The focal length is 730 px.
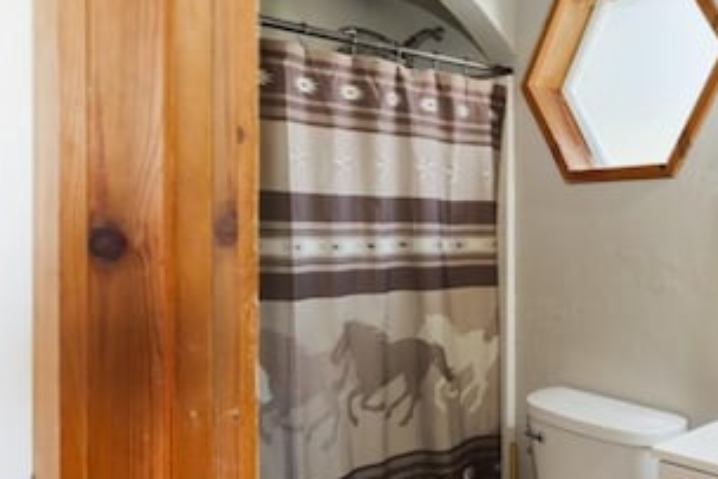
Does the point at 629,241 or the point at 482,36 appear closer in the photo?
the point at 629,241

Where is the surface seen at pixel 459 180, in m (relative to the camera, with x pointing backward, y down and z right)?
(-2.27, -0.18, 0.32)

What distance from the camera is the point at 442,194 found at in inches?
88.1

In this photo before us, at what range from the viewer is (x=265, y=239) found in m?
1.93

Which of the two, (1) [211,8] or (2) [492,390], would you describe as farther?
(2) [492,390]

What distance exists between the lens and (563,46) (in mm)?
2236

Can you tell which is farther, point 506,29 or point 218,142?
point 506,29

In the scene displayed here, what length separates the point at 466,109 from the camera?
7.43ft

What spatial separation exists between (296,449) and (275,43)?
1.03 metres

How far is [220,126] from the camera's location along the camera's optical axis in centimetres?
64

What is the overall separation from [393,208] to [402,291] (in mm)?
242

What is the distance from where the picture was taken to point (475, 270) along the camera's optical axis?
7.54 feet

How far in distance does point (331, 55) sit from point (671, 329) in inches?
46.4

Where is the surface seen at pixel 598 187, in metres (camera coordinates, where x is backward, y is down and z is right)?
(-2.08, -0.15, 0.71)

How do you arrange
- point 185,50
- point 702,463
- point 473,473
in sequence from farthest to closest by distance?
point 473,473 > point 702,463 > point 185,50

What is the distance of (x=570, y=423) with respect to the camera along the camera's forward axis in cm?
191

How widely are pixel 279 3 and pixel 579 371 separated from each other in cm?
164

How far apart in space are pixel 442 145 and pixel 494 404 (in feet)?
2.79

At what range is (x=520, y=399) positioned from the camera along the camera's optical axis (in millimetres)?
2344

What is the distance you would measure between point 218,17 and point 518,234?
1.84 m

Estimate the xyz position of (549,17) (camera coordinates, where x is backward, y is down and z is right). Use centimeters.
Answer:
(-220, -68, 59)

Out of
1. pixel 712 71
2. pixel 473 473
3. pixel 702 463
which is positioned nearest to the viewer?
pixel 702 463

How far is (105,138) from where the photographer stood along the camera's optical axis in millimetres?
593
